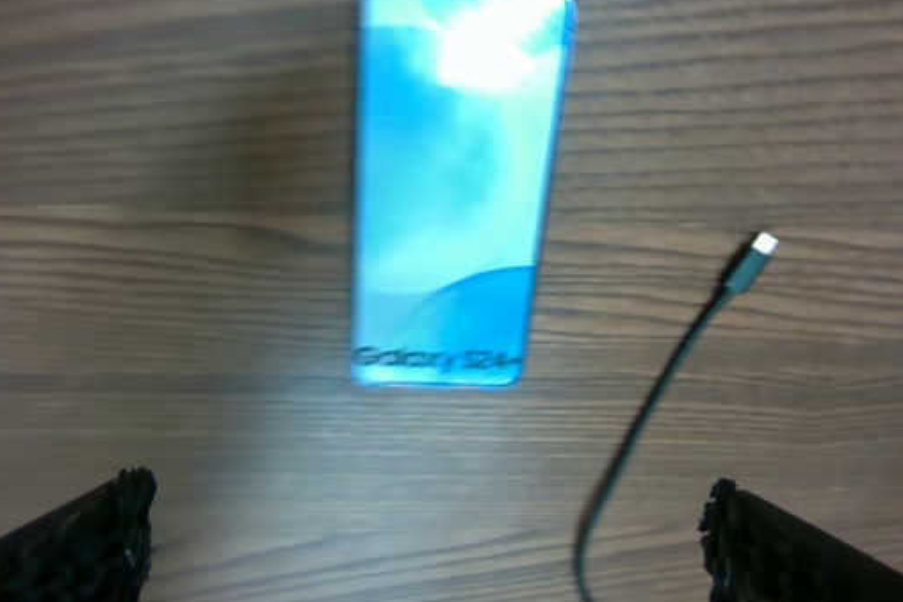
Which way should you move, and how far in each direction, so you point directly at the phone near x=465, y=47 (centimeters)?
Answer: 1.0 cm right, 6.6 cm up
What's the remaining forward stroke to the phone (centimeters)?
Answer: 15.2 cm
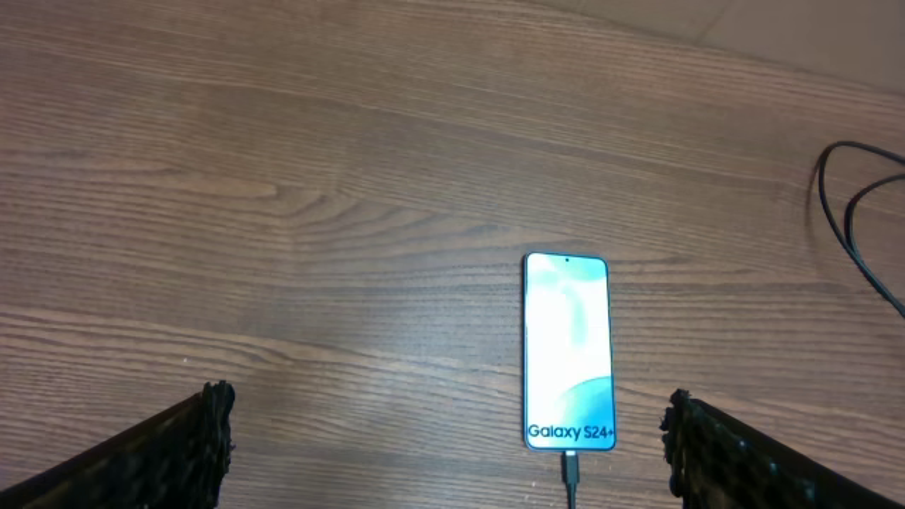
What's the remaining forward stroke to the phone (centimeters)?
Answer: 21.1 cm
